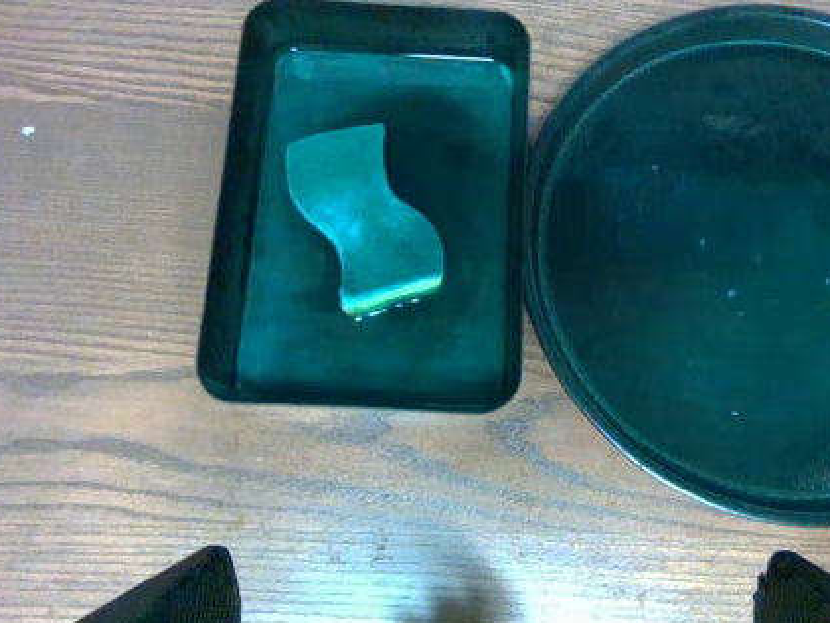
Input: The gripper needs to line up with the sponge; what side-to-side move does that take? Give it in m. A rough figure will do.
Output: Left 0.08 metres
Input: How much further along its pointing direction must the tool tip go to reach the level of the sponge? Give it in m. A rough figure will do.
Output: About 0.32 metres
